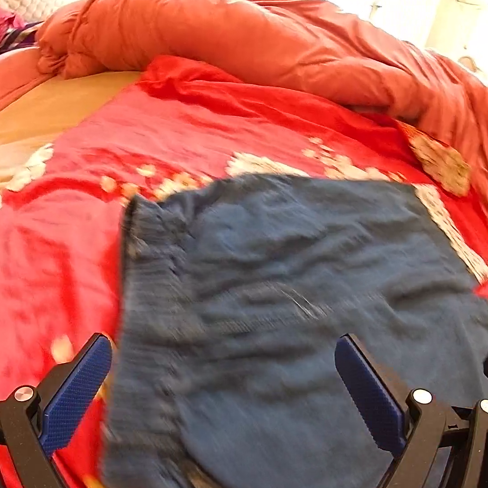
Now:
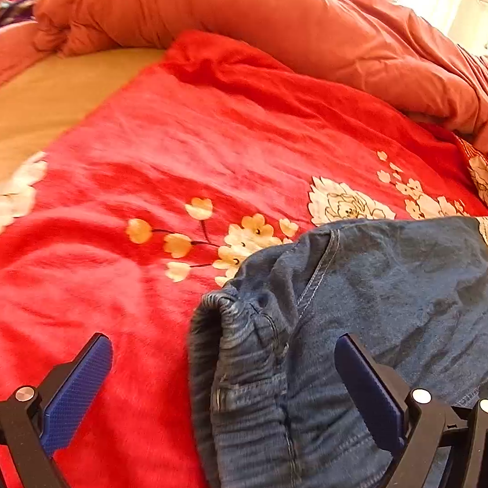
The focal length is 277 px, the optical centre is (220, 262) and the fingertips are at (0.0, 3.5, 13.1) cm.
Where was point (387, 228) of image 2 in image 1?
[288, 178]
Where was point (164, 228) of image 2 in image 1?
[122, 181]
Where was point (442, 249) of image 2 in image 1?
[354, 198]
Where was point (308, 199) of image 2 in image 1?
[226, 164]
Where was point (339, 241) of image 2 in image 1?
[240, 184]
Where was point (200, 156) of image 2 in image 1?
[152, 143]
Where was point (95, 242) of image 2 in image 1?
[81, 189]
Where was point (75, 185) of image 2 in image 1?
[71, 160]
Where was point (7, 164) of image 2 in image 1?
[22, 154]
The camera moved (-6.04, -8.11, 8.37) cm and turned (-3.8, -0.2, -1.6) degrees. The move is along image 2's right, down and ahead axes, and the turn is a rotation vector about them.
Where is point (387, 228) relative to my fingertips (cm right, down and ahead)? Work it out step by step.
Match in image 1: (288, 178)
Lens distortion: too large to triangulate
Depth ≈ 20.5 cm
Right of the camera ≈ 14.3 cm
Down from the camera ≈ -2.9 cm
Offset = (right, down, depth) − fingertips = (14.3, -2.9, 20.5) − (0.0, 3.5, 13.1) = (14.3, -6.4, 7.4) cm
Between the fingers? no
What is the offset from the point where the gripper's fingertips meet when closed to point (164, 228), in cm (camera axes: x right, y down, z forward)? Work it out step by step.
Match in image 1: (122, 181)
Lens distortion: too large to triangulate
Depth ≈ 17.3 cm
Right of the camera = (x − centre x) × depth / focal length = (164 − 220) × 17.3 / 277 = -3.5 cm
Down from the camera = (y − centre y) × depth / focal length = (228 − 262) × 17.3 / 277 = -2.1 cm
Offset = (right, down, depth) − fingertips = (-3.5, -2.1, 17.3) − (0.0, 3.5, 13.1) = (-3.5, -5.6, 4.2) cm
Between the fingers? no
